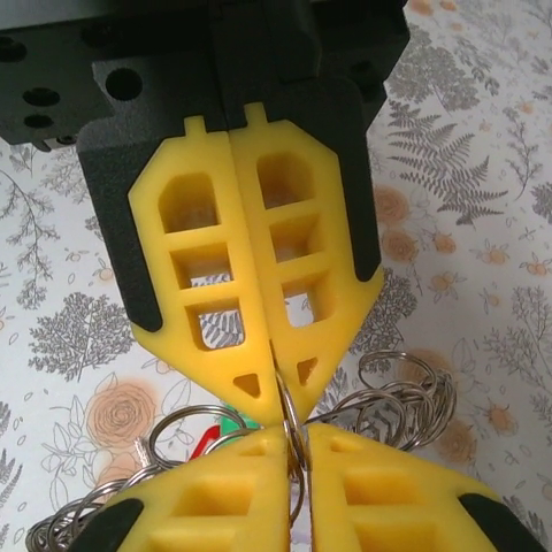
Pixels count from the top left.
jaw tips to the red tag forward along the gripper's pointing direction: 129 millimeters
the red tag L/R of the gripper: left
